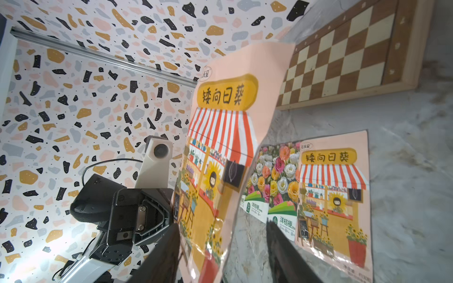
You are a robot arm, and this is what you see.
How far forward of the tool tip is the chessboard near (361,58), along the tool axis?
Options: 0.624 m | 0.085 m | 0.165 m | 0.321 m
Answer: 0.165 m
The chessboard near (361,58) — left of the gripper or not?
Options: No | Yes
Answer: No
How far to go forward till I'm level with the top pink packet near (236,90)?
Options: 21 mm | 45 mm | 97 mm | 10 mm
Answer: 45 mm
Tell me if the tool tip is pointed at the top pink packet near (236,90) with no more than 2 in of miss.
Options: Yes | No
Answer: No
